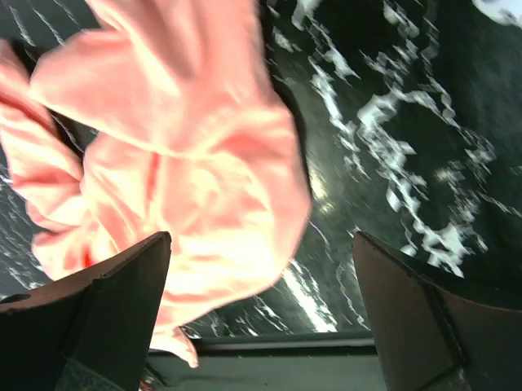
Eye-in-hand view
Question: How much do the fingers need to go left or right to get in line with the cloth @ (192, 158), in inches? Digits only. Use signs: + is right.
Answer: -2.0

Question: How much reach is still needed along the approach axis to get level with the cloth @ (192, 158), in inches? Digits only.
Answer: 3.8

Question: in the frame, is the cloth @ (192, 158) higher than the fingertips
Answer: yes

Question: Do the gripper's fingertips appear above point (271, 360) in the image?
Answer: yes

